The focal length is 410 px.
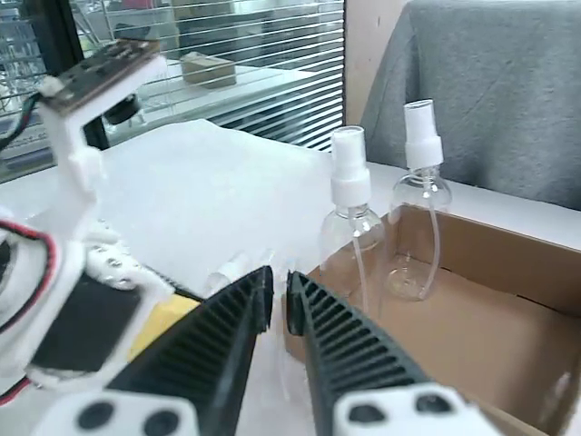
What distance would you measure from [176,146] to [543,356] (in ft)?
1.99

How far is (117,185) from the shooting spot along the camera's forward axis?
57.8cm

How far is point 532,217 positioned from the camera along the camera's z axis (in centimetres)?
46.4

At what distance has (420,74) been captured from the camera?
574 mm

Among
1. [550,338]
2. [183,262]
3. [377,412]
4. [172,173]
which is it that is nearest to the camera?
[377,412]

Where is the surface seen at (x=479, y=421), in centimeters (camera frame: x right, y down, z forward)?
(3.2, 3.6, 7.2)

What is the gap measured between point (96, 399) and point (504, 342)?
29.3 cm

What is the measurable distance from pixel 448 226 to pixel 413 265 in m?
0.05

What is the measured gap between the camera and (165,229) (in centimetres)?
47.3

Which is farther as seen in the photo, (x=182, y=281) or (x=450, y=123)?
(x=450, y=123)

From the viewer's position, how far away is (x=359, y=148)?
235mm

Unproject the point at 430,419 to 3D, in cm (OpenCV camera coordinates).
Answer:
(2.3, 3.5, 7.2)

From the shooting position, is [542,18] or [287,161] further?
[287,161]

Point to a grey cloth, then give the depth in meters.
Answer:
(490, 91), 0.503 meters

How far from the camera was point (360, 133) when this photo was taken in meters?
0.23

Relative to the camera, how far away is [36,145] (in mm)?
725

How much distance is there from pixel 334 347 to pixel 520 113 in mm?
488

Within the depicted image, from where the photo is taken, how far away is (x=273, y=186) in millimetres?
559
